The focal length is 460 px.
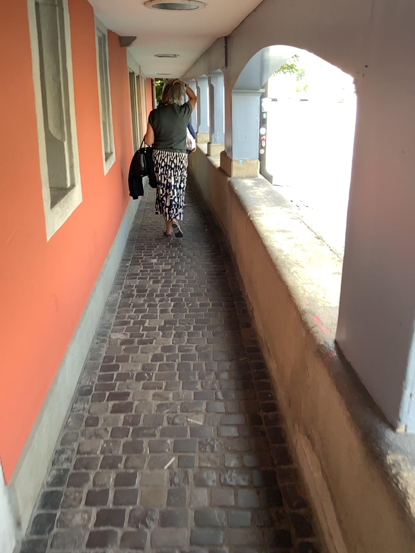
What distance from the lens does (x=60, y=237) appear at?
2.28 m

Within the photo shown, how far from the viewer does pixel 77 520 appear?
168cm

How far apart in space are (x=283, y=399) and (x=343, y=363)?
810 millimetres

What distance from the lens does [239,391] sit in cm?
246

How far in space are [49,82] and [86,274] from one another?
49.5 inches

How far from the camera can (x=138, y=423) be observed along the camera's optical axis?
2205 mm

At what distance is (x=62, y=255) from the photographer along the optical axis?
232cm

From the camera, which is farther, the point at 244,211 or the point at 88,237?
the point at 244,211

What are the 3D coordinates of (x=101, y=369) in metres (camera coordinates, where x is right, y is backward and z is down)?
(-0.60, -2.65, 0.57)

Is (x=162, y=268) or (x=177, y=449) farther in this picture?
(x=162, y=268)

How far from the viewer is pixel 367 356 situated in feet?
4.40

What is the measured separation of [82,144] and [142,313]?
49.1 inches

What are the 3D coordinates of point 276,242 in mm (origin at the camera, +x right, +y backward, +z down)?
(415, -2734, -169)

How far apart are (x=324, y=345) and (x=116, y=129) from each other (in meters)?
3.69

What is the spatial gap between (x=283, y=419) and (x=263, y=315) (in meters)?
0.59

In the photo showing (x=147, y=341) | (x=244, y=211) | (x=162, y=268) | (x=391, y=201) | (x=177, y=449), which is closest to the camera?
(x=391, y=201)

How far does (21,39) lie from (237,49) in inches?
93.5

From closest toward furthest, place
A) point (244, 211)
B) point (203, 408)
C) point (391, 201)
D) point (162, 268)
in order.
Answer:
point (391, 201) → point (203, 408) → point (244, 211) → point (162, 268)

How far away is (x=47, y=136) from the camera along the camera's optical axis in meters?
2.02

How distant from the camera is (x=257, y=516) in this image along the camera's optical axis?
1.71 m

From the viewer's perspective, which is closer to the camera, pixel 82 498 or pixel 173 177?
pixel 82 498

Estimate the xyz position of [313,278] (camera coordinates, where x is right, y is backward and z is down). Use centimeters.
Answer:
(51, -219, 4)

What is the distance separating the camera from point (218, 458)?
199cm
